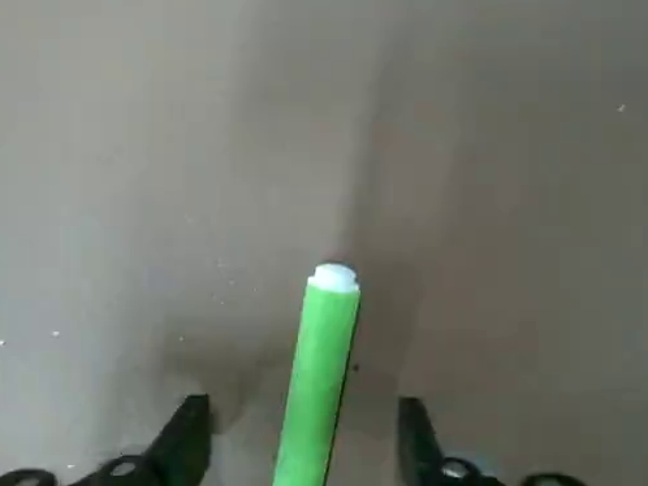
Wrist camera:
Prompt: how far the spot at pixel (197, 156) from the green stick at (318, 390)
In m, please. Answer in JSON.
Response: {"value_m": 0.074}

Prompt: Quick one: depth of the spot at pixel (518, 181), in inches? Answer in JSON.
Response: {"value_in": 5.5}

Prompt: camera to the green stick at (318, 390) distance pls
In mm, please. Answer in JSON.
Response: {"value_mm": 139}

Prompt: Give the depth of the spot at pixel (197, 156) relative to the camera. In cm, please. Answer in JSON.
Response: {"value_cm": 14.3}

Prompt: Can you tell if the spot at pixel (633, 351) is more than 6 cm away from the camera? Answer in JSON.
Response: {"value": true}

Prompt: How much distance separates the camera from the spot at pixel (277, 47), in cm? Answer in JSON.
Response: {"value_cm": 14.0}

